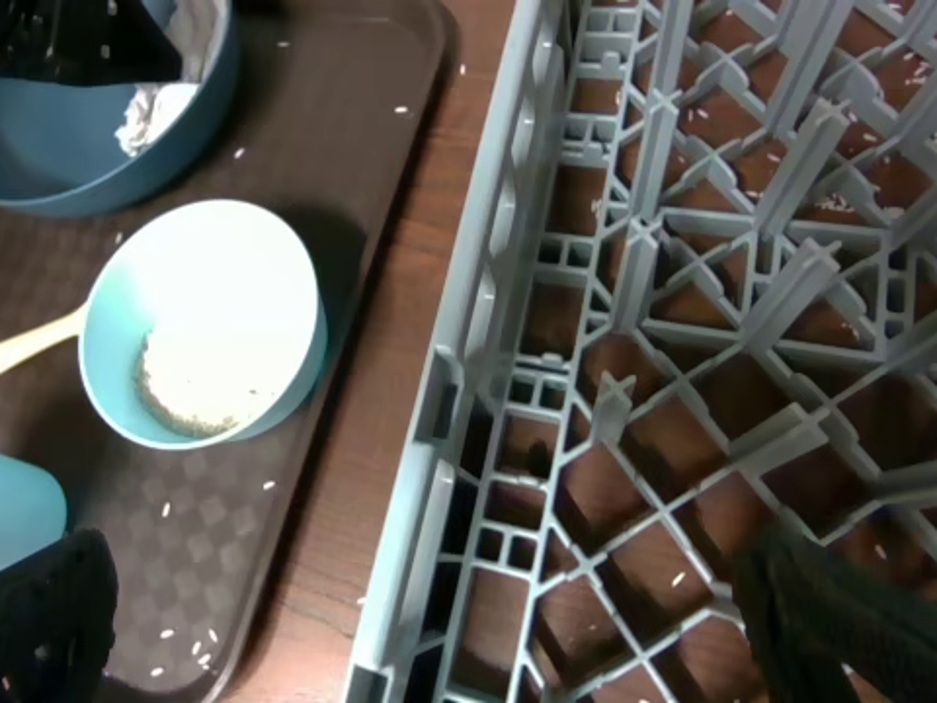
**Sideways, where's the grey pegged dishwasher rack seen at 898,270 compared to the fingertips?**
About 19.7cm to the right.

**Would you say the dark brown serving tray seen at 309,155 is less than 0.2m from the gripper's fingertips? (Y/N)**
N

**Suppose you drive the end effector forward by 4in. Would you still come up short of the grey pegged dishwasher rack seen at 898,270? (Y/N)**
Y

